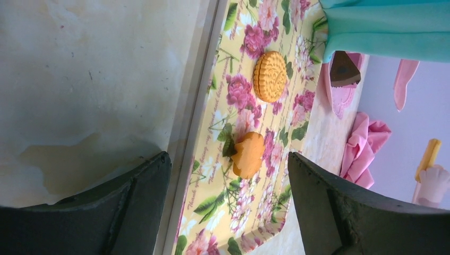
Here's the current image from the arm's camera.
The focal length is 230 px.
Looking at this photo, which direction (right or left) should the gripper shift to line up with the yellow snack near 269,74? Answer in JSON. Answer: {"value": "right"}
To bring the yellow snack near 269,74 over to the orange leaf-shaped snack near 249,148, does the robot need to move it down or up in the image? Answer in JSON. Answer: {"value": "down"}
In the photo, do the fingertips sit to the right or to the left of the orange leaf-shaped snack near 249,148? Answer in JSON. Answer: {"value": "left"}
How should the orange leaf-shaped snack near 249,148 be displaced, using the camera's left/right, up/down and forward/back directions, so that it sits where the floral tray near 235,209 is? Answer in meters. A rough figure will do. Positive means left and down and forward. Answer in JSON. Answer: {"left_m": 0.01, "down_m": 0.06, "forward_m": 0.03}
